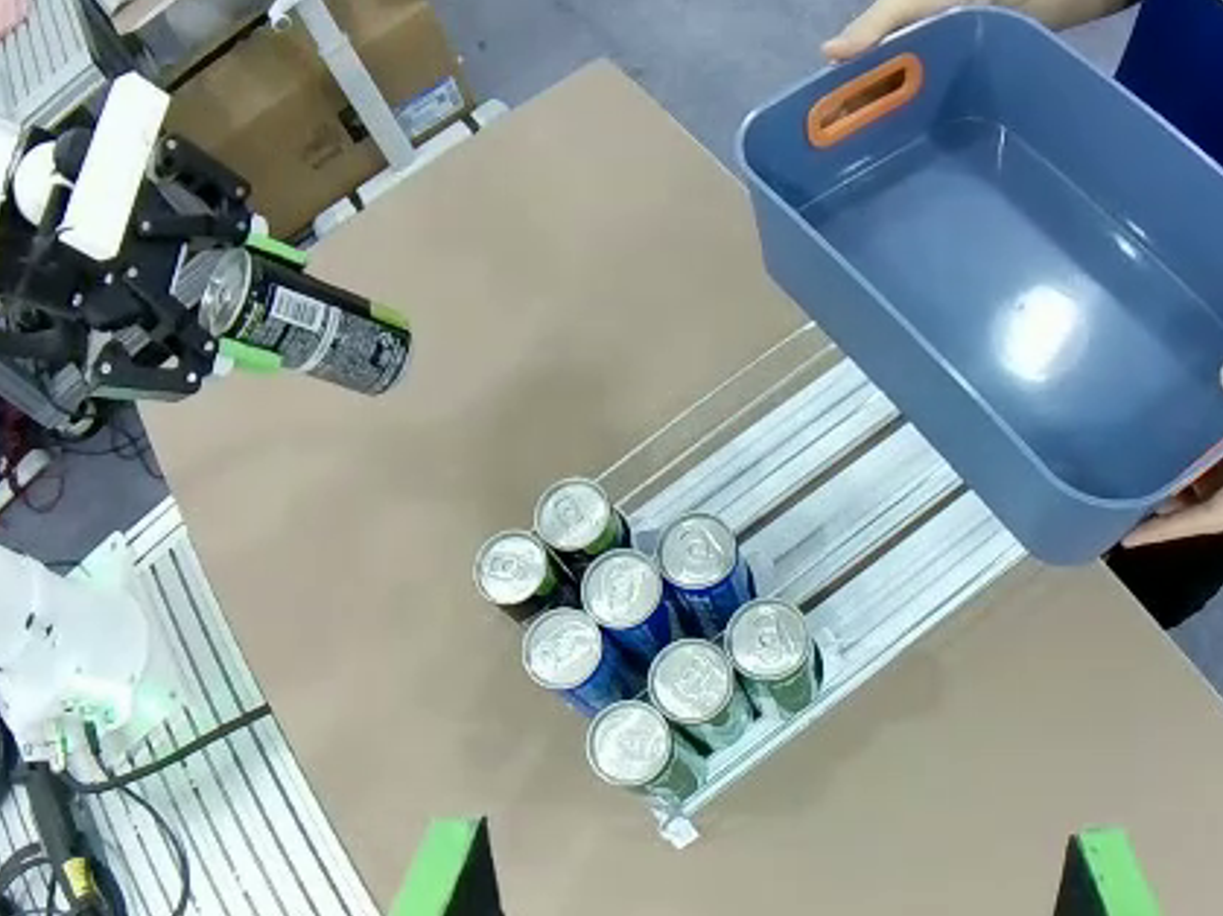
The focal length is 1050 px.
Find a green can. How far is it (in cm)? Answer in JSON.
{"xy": [772, 646], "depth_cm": 62.9}
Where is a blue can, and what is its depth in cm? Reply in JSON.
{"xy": [699, 558], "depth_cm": 65.2}
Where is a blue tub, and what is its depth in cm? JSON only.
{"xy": [999, 231], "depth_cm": 59.4}
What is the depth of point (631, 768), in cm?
61.4
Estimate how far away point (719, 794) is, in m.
0.742
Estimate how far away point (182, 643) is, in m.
0.985
